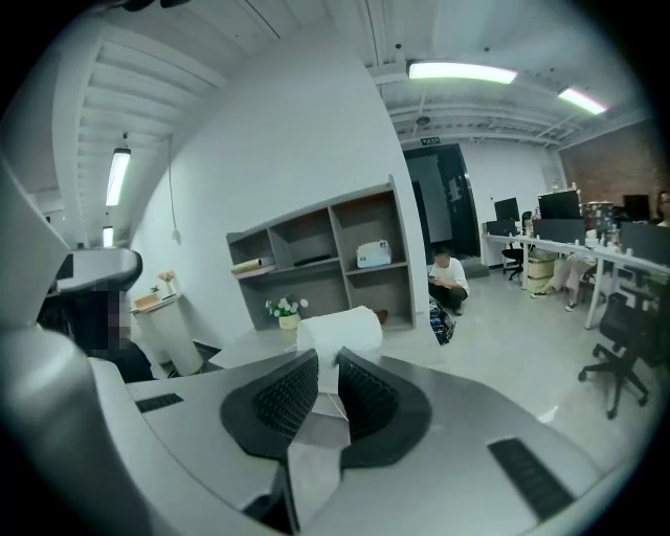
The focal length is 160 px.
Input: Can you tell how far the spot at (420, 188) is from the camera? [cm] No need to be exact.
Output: Somewhere near 300 cm.
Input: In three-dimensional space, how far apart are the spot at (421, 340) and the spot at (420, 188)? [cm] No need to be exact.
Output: Estimated: 362 cm.
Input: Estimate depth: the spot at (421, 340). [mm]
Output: 484 mm from the camera.
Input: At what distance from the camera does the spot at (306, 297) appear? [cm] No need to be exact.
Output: Somewhere near 83 cm.
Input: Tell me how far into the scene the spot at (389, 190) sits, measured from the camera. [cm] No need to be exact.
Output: Depth: 49 cm.
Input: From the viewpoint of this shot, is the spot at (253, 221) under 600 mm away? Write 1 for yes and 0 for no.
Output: 0
